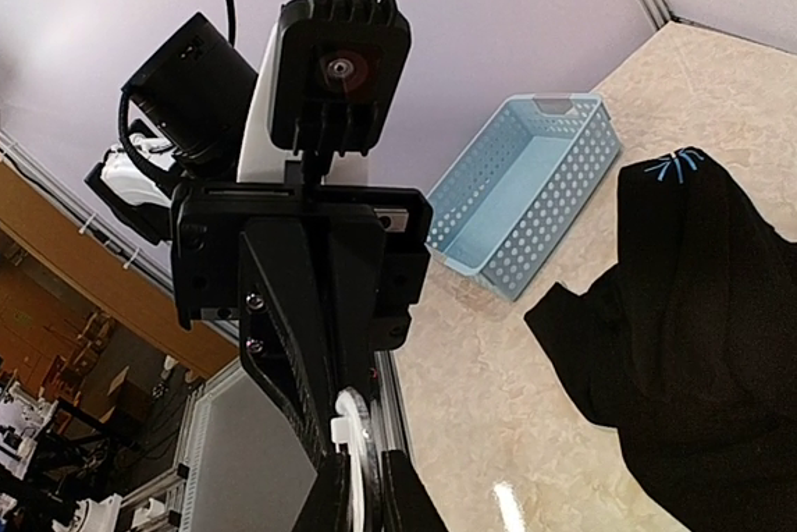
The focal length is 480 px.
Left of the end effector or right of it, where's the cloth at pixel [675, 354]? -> right
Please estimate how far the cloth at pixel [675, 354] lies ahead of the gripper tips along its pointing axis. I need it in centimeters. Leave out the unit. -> 15.3
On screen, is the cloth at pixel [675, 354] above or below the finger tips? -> above
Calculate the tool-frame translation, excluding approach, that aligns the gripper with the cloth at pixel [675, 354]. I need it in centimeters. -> 23.2 right, 11.7 down
